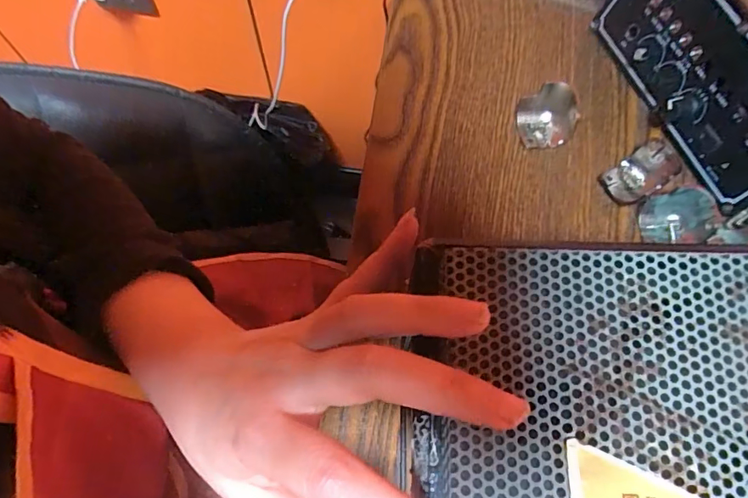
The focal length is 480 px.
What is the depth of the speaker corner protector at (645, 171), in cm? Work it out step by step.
Opposite edges: (609, 199), (673, 150)
Real span ≈ 4.5 cm
Span in the image = sqrt((673 - 609)^2 + (199 - 150)^2) = 81 px
Depth = focal length * real span / span in the image = 480 * 4.5 / 81 = 26.7 cm
